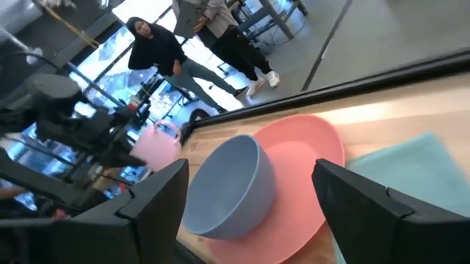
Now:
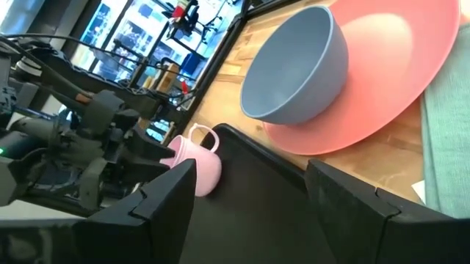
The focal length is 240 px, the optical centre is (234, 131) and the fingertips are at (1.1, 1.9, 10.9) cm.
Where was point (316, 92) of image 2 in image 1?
[252, 205]
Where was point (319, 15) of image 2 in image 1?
[249, 141]
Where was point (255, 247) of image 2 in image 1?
out of view
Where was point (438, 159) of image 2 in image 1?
out of view
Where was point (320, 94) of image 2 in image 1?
[256, 208]
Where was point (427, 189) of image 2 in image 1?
out of view
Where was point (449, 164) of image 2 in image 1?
out of view
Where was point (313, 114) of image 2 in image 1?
[251, 227]
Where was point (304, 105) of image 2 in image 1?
[242, 219]
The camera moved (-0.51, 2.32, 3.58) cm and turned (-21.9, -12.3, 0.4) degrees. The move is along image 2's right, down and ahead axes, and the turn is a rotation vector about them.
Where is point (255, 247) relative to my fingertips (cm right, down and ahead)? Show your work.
Same point in image 1: out of view, so can't triangulate
Depth by eye ≈ 28.1 cm
Right of the camera = (x - centre x) · depth / focal length = (255 - 234) · 28.1 / 240 = 2.5 cm
Down from the camera = (y - centre y) · depth / focal length = (247 - 131) · 28.1 / 240 = 13.6 cm
From the fingertips = (right, down, depth) - fingertips = (2.5, 13.6, 28.1) - (1.1, 1.9, 10.9) = (1.4, 11.7, 17.2) cm
Would closing now pinch that exact spot? no
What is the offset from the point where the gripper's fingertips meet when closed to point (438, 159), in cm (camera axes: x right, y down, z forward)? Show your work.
Same point in image 1: out of view, so can't triangulate
Depth by eye ≈ 17.3 cm
Right of the camera ≈ 14.9 cm
Down from the camera ≈ 2.0 cm
From the fingertips = (right, down, depth) - fingertips = (14.9, 2.0, 17.3) - (1.1, 1.9, 10.9) = (13.8, 0.1, 6.4) cm
Would closing now pinch that exact spot? no
